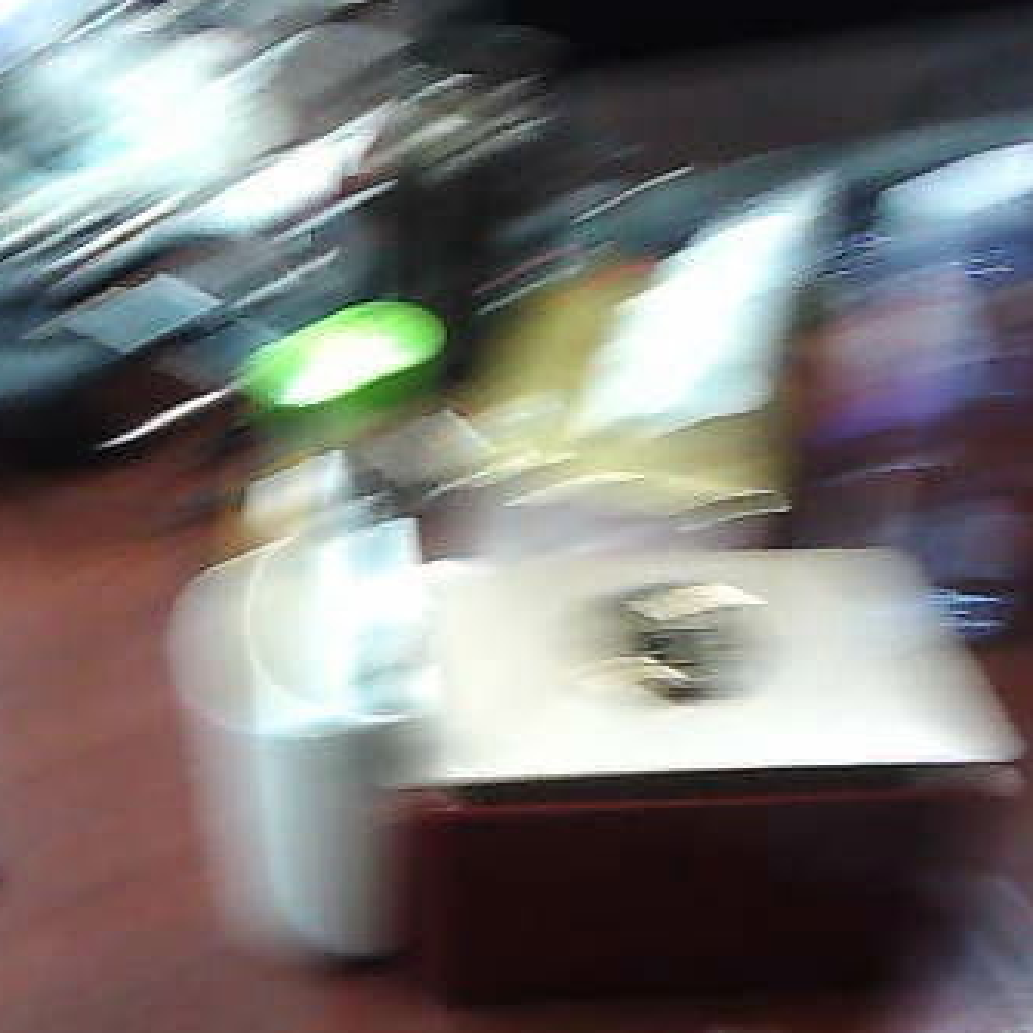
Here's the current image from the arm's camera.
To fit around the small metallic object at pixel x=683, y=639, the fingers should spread 34 mm.
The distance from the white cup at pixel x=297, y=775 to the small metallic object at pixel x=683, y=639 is 112 mm.
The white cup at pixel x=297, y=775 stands 100 mm high.
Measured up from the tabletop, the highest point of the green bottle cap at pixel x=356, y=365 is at 78 mm.
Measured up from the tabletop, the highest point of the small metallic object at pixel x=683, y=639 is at 95 mm.
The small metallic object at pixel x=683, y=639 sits 387 mm from the camera.
